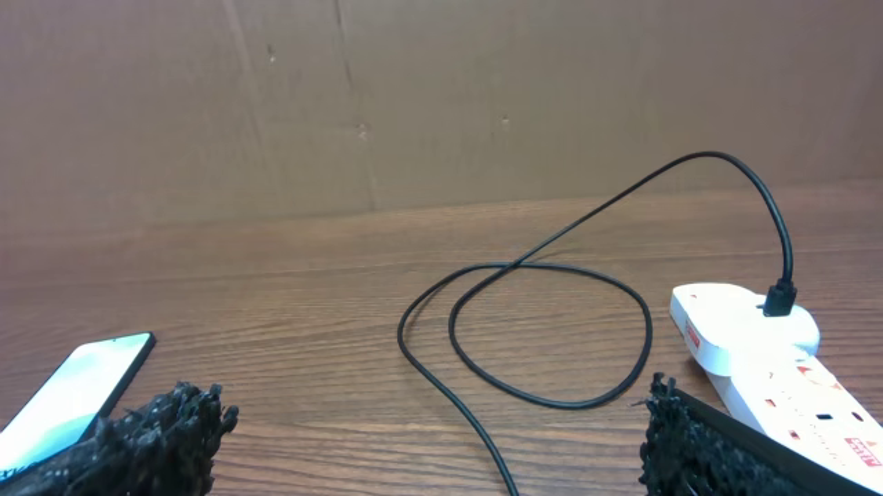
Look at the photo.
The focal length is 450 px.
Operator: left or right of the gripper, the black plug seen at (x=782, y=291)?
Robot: right
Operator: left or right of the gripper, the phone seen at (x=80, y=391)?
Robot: left
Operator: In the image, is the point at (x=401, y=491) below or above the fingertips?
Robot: Below.
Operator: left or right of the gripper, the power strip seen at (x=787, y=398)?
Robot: right
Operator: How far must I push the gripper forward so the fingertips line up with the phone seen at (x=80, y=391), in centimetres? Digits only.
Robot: 21.4
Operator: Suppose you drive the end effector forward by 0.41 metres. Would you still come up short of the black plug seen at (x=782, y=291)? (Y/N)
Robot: N.
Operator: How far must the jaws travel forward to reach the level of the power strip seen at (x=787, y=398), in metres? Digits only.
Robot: 0.133
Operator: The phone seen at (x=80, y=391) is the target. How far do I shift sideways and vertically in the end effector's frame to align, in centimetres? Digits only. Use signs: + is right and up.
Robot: (-30.2, -19.6)
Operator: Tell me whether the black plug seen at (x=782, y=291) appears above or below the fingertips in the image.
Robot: Above.
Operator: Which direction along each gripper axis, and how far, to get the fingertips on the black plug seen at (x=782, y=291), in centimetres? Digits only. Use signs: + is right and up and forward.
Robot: (21.3, -6.9, 16.8)
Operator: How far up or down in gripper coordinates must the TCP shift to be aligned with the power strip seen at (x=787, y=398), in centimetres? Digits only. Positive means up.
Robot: -12.2
